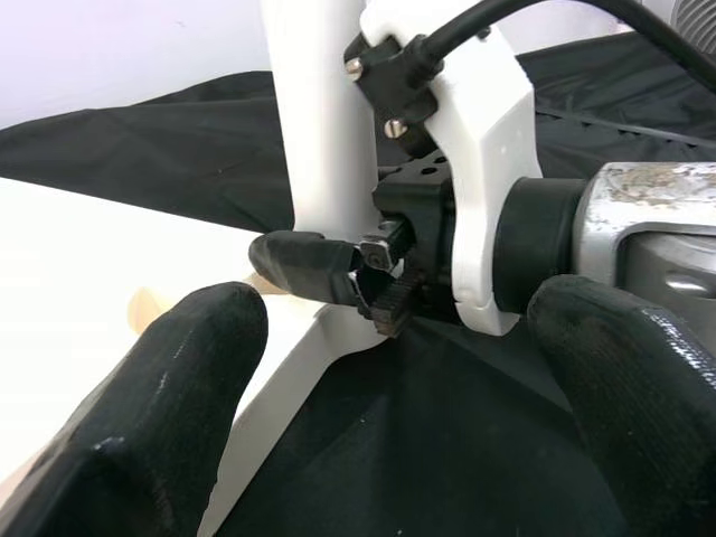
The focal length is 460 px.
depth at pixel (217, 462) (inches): 3
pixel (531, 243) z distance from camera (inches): 5
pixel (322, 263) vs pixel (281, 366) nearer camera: pixel (322, 263)
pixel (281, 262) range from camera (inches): 6
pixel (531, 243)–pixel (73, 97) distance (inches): 21
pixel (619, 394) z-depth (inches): 3
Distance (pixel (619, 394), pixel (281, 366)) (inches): 5
